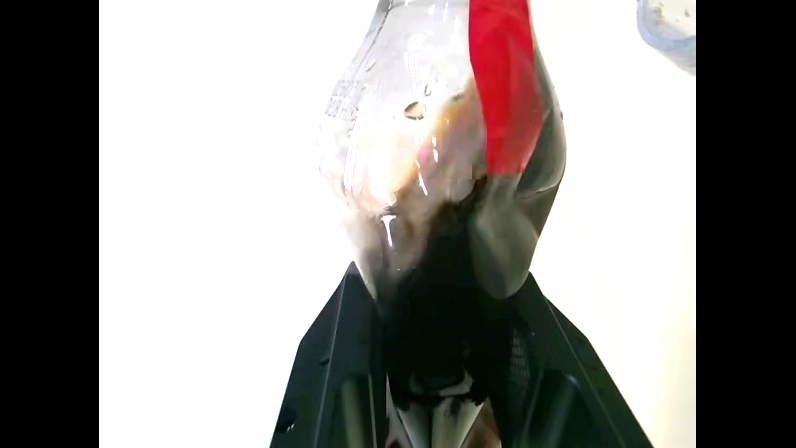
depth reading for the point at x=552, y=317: 6.6 cm
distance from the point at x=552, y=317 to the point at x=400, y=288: 2.9 cm
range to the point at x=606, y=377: 6.1 cm
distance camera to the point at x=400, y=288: 6.2 cm
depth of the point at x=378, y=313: 6.7 cm
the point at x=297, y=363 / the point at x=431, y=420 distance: 3.0 cm
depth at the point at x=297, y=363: 6.1 cm
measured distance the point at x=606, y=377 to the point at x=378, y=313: 4.0 cm
